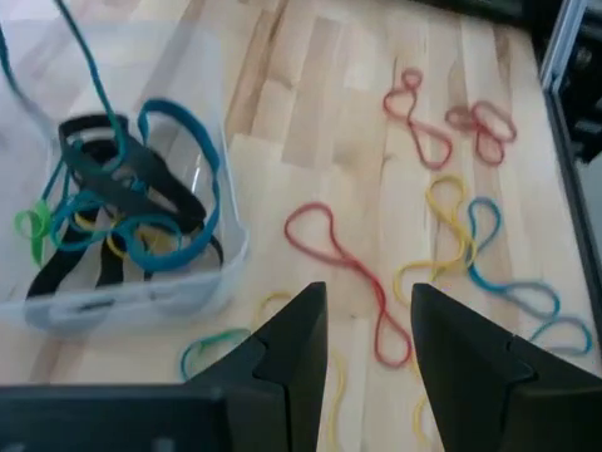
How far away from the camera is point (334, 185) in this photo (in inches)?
13.41

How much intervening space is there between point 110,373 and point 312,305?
20.8 centimetres

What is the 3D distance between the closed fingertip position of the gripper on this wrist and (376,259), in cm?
20.6

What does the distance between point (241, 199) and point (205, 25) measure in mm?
211

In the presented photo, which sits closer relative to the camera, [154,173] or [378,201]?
[154,173]

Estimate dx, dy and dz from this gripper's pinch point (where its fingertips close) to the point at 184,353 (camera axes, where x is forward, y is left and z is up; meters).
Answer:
(0.150, 0.091, -0.059)

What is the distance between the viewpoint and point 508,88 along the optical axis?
1.442ft

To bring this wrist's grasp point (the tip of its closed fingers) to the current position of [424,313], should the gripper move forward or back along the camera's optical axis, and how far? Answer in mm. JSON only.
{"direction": "back", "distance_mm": 17}

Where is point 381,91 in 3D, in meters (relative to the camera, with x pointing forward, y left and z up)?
(0.408, -0.083, 0.137)

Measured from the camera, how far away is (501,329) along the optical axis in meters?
0.074

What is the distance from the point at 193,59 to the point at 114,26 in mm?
82

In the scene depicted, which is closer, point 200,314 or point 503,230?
point 200,314

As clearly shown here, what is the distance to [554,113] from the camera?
1.411 ft

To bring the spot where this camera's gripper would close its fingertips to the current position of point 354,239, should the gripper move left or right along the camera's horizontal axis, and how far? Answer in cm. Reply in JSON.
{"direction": "right", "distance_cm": 2.3}

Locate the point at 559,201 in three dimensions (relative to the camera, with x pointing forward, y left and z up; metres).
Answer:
(0.365, -0.246, 0.023)

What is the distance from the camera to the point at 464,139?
1.275 ft

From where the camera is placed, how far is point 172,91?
1.212 ft

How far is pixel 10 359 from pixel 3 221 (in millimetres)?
96

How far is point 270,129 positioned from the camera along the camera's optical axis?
0.362 m

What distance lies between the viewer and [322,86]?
1.310ft

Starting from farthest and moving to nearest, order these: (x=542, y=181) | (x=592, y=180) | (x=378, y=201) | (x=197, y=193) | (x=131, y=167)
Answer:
(x=592, y=180), (x=542, y=181), (x=378, y=201), (x=197, y=193), (x=131, y=167)

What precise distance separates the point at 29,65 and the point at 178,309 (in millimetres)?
259

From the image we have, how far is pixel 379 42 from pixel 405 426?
38.6cm

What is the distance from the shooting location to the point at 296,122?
37.0 centimetres

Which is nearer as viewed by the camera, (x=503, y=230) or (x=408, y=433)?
(x=408, y=433)

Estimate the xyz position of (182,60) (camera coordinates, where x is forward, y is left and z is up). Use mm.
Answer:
(390, 110, 154)

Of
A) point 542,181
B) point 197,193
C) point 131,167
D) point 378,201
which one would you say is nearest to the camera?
point 131,167
